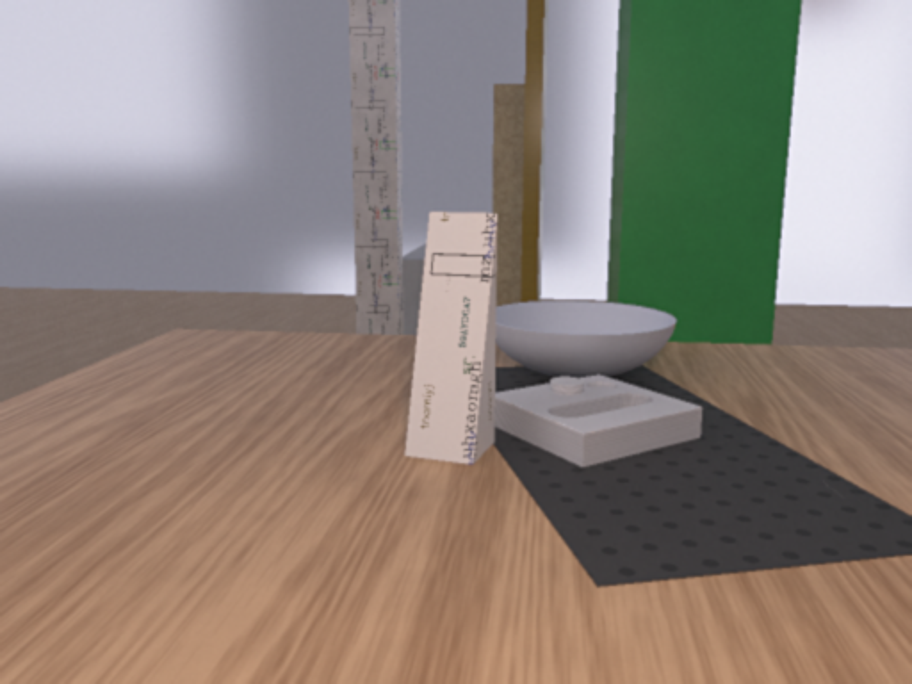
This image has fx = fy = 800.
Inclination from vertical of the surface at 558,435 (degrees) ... 1
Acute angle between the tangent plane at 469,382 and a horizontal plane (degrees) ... 73
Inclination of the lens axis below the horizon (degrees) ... 12
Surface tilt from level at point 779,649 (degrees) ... 0
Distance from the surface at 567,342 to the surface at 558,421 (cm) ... 16.1
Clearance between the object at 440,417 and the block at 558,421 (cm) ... 2.1
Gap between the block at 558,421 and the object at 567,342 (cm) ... 3.1
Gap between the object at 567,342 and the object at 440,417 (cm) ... 14.6
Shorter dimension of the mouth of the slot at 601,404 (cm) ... 3.0
